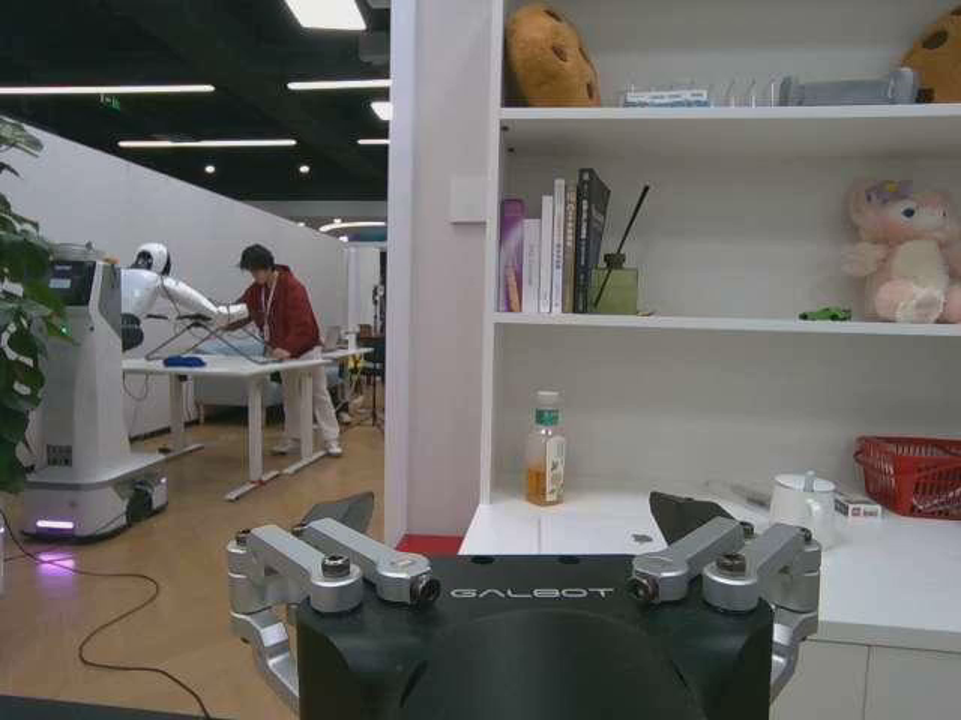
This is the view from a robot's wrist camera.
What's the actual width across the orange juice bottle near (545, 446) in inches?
My estimate is 2.7 in.

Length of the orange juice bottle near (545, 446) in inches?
Approximately 8.0 in.

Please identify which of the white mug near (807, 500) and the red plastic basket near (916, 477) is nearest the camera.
Should be the white mug.

